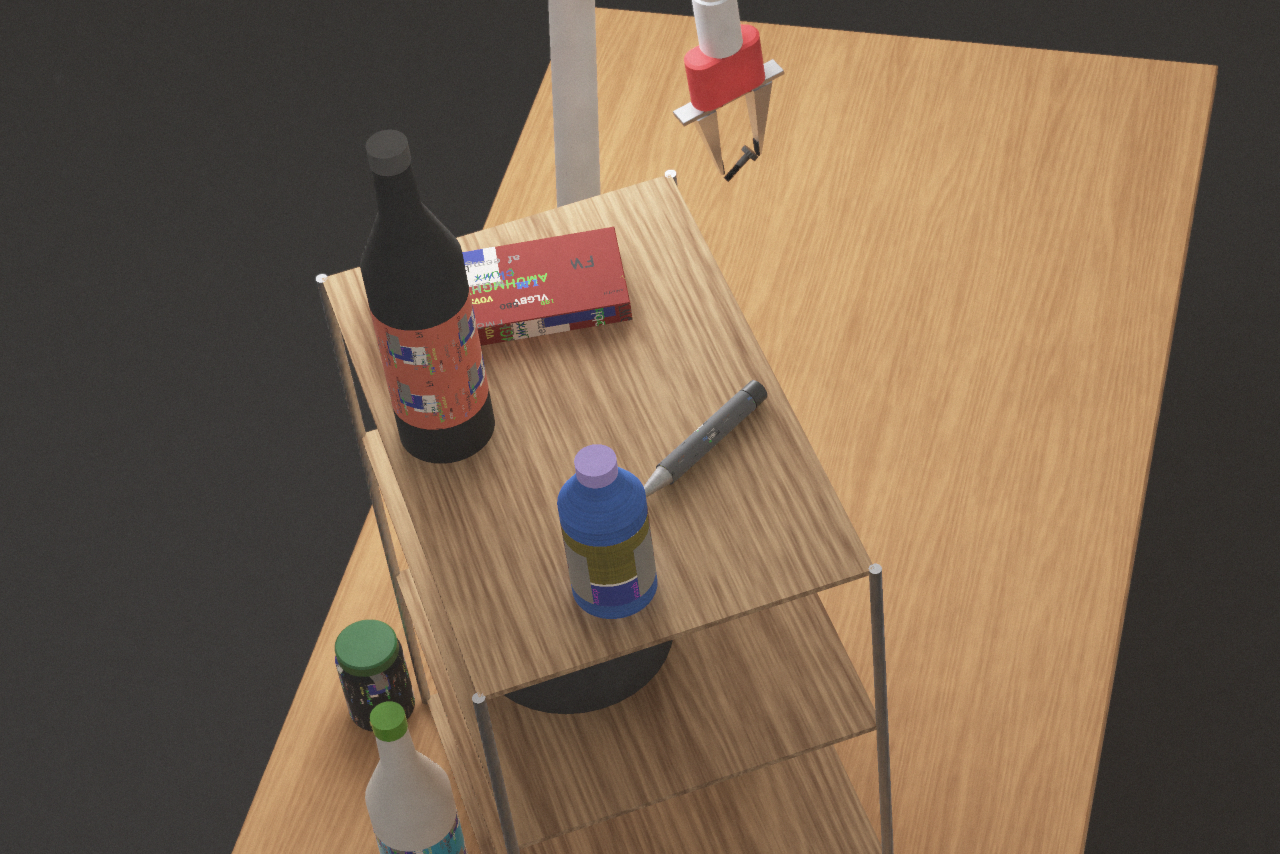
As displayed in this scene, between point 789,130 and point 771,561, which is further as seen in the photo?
point 789,130

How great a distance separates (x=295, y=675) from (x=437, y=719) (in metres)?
1.095

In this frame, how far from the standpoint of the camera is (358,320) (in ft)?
7.495

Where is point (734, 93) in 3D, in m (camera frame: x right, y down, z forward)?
(0.095, -0.334, 2.805)

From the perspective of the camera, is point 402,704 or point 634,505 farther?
point 402,704

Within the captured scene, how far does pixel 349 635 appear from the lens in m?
2.689

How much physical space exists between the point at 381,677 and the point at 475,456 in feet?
1.834

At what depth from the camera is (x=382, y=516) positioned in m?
2.544

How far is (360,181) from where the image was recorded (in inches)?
175.00

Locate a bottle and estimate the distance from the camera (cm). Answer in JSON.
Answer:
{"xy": [409, 793], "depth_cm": 242.4}

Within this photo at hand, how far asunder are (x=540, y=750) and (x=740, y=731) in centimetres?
16.0

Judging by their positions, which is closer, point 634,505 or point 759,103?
point 634,505

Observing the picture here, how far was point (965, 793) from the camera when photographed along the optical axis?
2.632 metres

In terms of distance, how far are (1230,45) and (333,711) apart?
7.534 feet

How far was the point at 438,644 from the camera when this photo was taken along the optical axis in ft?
7.554

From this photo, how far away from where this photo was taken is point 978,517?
112.31 inches

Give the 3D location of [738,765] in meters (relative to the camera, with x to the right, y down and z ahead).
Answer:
(0.077, 0.266, 2.195)

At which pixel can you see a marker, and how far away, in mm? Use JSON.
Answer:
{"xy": [706, 436], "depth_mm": 2143}

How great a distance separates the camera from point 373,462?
2.443 m
